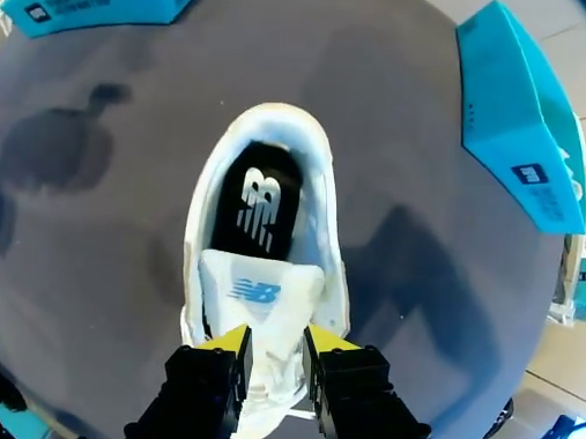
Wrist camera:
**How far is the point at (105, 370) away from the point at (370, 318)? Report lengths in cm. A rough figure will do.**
Roughly 32 centimetres

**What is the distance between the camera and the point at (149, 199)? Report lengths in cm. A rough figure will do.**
Roughly 20 centimetres

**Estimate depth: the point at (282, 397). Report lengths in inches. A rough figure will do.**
Roughly 5 inches

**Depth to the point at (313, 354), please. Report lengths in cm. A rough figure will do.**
Roughly 8 centimetres

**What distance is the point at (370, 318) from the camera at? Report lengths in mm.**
Roughly 240 millimetres

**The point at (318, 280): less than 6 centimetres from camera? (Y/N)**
N

